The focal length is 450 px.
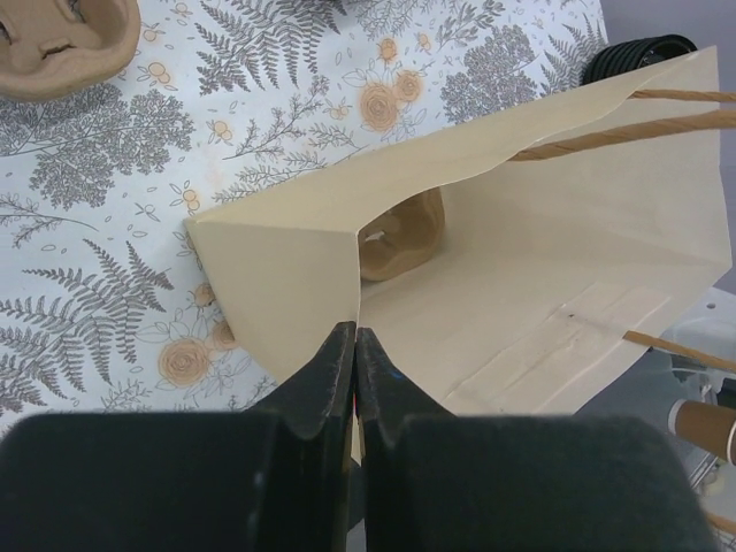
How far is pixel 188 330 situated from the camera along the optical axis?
0.368m

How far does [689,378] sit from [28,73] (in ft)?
3.167

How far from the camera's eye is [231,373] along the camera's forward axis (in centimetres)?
38.9

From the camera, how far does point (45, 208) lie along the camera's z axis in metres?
0.314

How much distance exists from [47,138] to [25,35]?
6.3 centimetres

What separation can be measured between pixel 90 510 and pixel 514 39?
59.0 cm

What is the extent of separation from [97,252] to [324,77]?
0.240 metres

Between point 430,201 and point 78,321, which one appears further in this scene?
point 430,201

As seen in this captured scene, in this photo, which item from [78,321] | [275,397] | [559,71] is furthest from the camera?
[559,71]

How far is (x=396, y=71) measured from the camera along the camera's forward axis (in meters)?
0.438

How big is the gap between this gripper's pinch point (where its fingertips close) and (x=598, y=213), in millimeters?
236

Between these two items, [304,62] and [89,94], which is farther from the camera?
[304,62]

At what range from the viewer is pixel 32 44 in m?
0.284

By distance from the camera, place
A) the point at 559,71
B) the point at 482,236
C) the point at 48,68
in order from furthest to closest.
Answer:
the point at 559,71
the point at 482,236
the point at 48,68

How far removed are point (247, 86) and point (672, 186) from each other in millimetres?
317

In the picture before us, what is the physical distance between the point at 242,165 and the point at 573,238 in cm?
26.6

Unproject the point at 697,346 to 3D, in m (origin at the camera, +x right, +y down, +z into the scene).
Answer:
(0.308, 0.060, 0.405)

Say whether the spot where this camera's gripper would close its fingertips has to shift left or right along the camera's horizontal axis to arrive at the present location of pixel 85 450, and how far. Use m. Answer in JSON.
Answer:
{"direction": "left", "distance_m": 0.018}

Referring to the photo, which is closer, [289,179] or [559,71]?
[289,179]

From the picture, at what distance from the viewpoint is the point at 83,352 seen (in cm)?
33.4

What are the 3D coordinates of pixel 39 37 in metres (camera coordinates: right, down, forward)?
(-0.205, -0.156, 0.286)

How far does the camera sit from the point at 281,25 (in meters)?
0.380

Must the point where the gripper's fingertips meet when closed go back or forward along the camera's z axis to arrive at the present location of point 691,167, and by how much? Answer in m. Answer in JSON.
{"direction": "forward", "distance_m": 0.108}

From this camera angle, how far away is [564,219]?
32.4 centimetres

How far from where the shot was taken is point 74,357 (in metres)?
0.331

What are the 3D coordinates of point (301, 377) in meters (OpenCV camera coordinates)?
(-0.012, 0.021, 0.096)

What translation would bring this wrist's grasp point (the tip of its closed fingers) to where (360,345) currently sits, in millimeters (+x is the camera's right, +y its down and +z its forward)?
(2, -1, -29)
